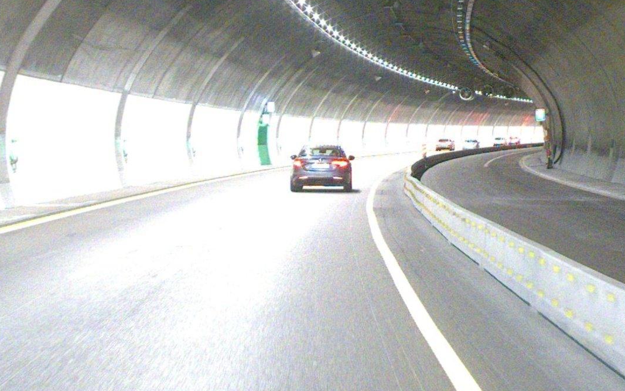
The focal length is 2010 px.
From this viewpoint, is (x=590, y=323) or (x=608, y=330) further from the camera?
(x=590, y=323)

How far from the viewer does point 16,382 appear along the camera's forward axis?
1261cm

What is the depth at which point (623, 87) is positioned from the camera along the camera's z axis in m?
72.7

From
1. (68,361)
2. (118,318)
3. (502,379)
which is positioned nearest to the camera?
(502,379)

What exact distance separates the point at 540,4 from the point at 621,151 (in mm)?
6377

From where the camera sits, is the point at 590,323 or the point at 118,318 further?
the point at 118,318

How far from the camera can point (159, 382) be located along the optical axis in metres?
12.5

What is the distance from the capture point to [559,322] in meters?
16.8

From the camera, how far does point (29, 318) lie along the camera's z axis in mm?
16944

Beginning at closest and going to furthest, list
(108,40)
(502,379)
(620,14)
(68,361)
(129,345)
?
(502,379)
(68,361)
(129,345)
(108,40)
(620,14)

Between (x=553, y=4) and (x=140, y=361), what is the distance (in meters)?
60.8

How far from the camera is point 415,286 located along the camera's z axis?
20.5 meters

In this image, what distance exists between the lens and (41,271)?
22.7 metres

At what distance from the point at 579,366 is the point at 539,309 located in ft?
14.3

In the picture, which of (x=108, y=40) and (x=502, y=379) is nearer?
(x=502, y=379)

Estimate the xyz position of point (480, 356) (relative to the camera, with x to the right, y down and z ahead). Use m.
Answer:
(1.18, 1.13, 14.14)

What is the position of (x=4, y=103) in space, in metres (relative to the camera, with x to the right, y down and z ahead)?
(-6.58, -1.95, 42.84)

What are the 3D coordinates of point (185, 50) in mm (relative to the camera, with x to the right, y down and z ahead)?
(-4356, -4942, 68566)

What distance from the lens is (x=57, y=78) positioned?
160 feet

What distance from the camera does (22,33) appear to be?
4189 centimetres

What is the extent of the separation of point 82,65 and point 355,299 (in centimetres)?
3339

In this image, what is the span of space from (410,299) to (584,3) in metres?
48.3

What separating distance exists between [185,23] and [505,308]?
47.1 metres
